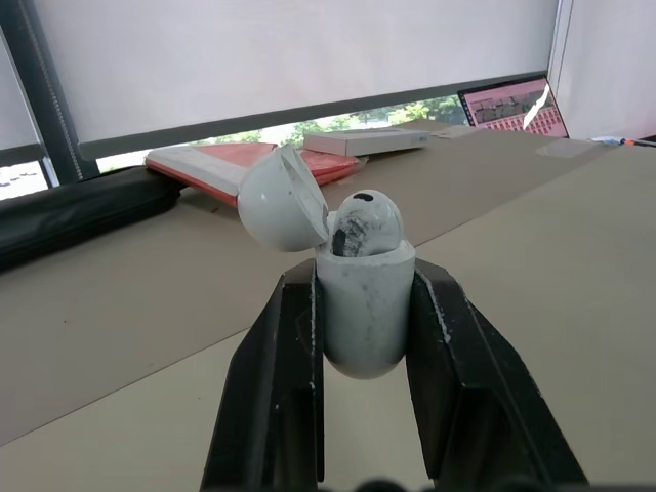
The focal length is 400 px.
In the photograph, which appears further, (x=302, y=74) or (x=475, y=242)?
(x=302, y=74)

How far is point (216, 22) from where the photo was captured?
0.703 metres

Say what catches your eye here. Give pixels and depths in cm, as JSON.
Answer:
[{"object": "white earbud case", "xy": [364, 299], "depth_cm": 7.7}]

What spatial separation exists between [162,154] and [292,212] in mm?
424

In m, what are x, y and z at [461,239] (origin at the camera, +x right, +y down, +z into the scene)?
(0.109, -0.005, 0.332)

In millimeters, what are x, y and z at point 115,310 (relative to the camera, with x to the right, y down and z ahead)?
(-146, 44, 271)

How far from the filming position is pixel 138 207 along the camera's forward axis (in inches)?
15.94

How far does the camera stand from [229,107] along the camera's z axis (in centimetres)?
73.6

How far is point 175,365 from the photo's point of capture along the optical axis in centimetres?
22.0

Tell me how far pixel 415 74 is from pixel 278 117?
0.375 m

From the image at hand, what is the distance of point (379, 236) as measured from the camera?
0.257 feet

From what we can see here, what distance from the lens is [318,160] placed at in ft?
1.625

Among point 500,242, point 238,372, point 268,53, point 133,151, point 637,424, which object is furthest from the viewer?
point 268,53

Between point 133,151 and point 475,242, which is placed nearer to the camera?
point 475,242

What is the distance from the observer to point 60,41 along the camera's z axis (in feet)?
1.933

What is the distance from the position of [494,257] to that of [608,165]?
0.976ft

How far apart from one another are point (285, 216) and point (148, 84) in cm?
70.0

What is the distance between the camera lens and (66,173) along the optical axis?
63.5 cm
